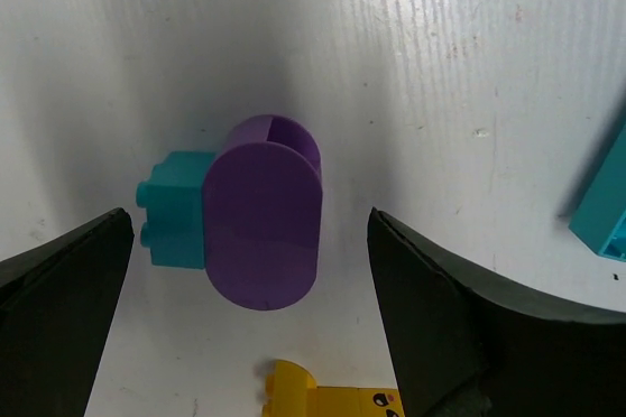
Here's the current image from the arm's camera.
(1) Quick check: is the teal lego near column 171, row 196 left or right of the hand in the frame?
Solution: left
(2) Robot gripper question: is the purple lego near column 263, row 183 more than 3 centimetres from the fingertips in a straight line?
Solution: nope
